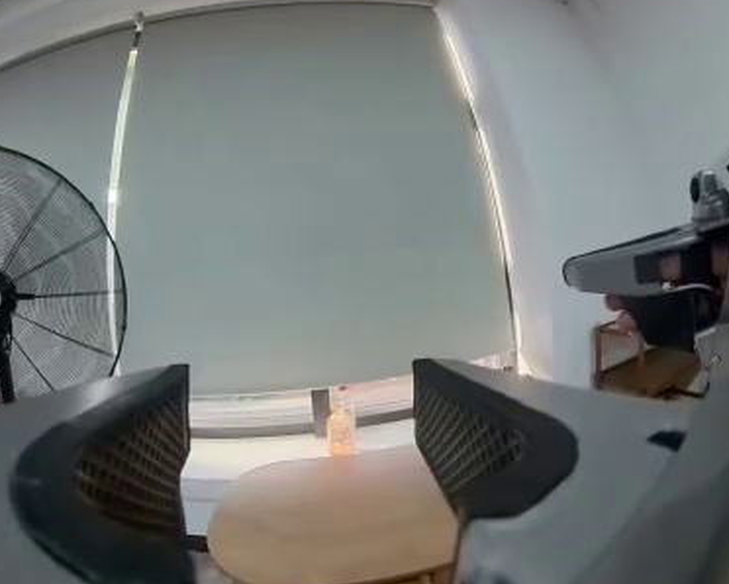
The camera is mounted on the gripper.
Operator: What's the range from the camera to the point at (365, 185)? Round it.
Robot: approximately 1.2 metres
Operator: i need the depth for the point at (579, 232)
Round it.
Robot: approximately 1.2 metres
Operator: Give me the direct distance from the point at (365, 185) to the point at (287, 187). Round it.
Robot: approximately 0.3 metres
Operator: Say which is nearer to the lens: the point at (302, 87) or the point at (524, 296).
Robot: the point at (302, 87)
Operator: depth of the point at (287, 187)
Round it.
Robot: approximately 1.1 metres
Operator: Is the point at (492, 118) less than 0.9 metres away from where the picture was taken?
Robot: nope
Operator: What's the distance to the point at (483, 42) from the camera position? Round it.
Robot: approximately 1.1 metres
